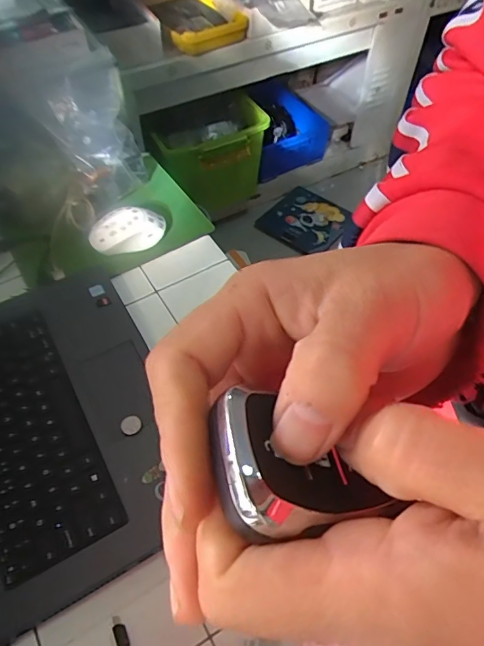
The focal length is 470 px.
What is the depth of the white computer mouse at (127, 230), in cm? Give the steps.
Edge pixels: (88, 233), (167, 226)
Real size ≈ 10.5 cm
Size in the image = √((167 − 88)² + (233 − 226)²) = 79 px
Distance = focal length × real size ÷ size in the image = 470 × 10.5 ÷ 79 = 62.5 cm
